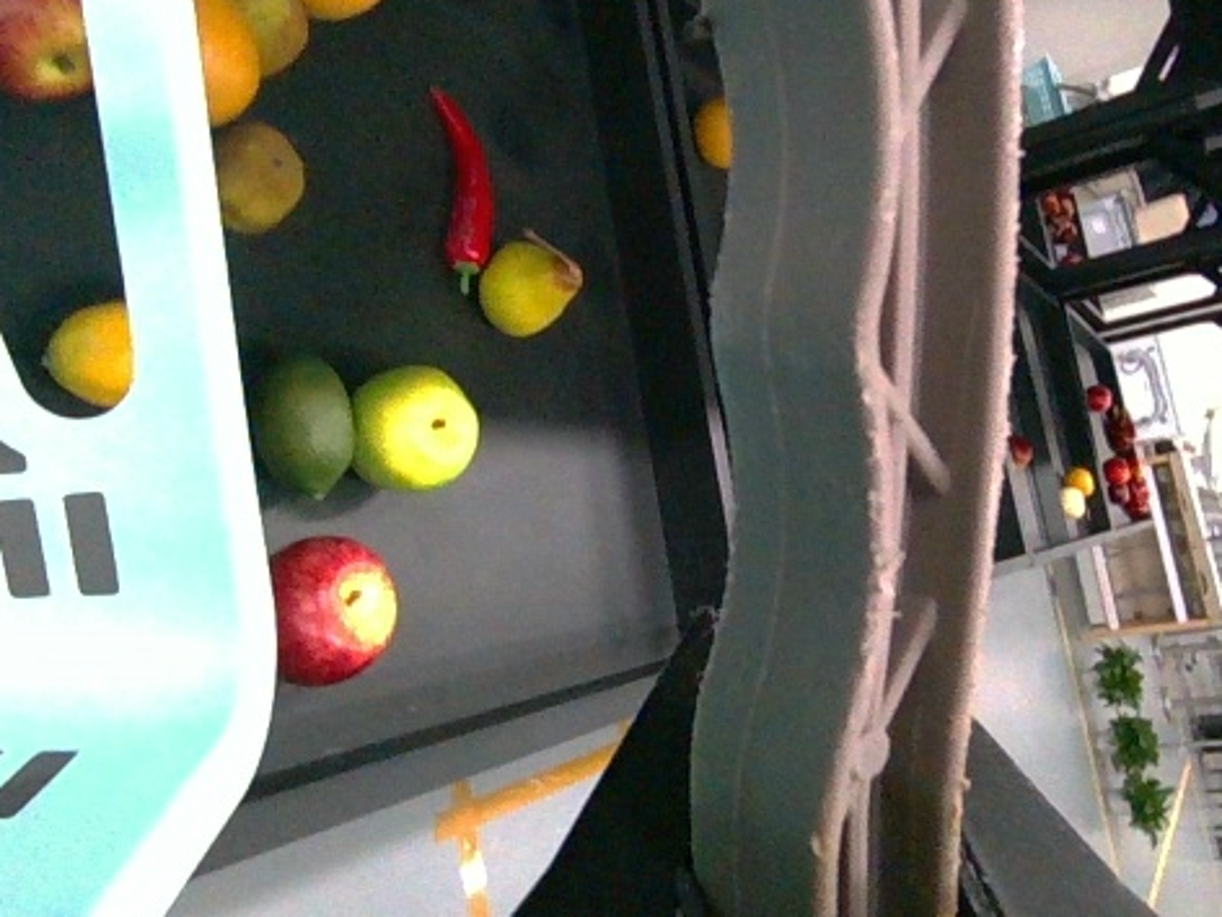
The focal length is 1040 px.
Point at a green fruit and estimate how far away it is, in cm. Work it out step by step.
Pixel: (309, 426)
Endpoints: (304, 356), (304, 496)
Apparent size = 496 - 356 = 140 px
Actual size ≈ 8.0 cm
Distance from the camera = focal length * actual size / apparent size = 1040 * 8.0 / 140 = 59.4 cm
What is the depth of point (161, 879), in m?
0.192
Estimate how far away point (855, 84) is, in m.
0.065
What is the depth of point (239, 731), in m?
0.222
